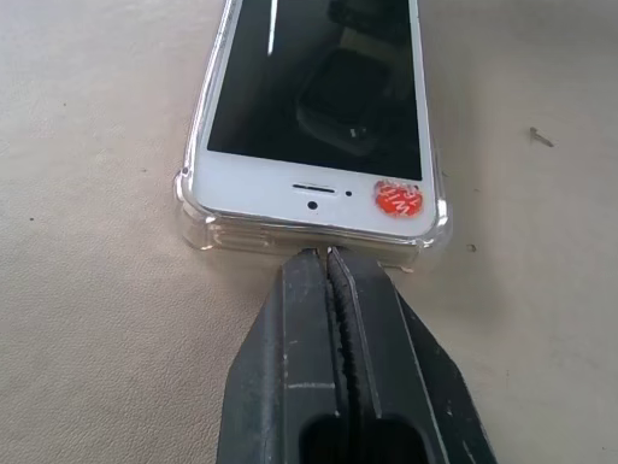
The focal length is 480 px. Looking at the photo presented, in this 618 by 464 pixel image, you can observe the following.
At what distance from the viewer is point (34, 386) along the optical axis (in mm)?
82

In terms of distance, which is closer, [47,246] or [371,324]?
[371,324]

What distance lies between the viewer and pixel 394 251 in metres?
0.103

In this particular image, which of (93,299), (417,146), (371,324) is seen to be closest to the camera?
(371,324)

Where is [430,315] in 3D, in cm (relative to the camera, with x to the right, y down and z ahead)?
(2.6, 1.8, 10.4)

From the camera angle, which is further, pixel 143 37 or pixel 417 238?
pixel 143 37

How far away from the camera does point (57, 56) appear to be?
130 millimetres

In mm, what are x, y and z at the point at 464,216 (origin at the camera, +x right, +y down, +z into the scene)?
(38, -4, 119)

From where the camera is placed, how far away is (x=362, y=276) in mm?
87

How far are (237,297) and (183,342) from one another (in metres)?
0.014

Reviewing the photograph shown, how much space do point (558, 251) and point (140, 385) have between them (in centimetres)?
10.0

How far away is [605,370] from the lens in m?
0.102

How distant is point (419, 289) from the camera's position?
10.6 cm

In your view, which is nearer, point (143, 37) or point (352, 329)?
point (352, 329)

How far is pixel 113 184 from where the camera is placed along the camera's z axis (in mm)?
109

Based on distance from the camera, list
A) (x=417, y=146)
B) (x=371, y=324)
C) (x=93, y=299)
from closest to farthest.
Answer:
(x=371, y=324) < (x=93, y=299) < (x=417, y=146)

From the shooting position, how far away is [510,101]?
0.148m

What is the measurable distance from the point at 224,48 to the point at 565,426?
0.376ft

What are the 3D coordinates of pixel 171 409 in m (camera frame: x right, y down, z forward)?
(-0.024, 0.032, 0.083)

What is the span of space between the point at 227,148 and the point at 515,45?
4.64 inches

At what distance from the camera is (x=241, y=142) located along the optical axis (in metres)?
0.106
